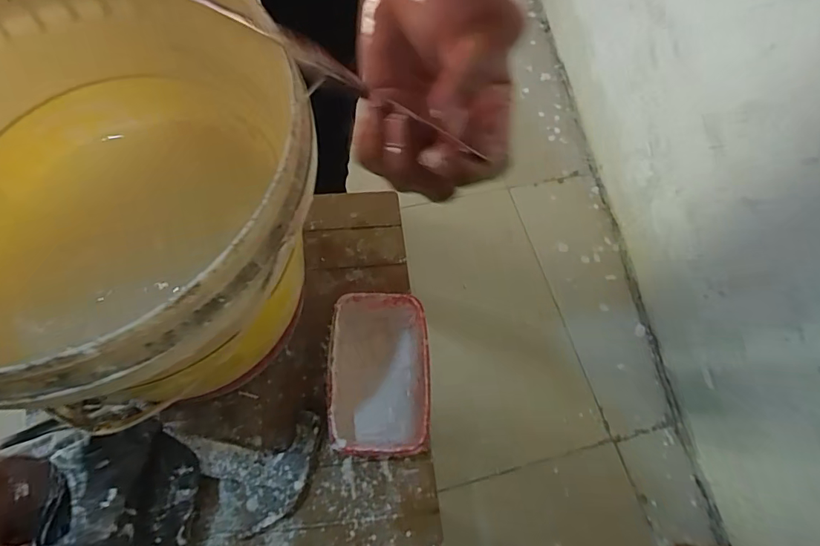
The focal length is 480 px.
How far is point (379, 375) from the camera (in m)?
0.484
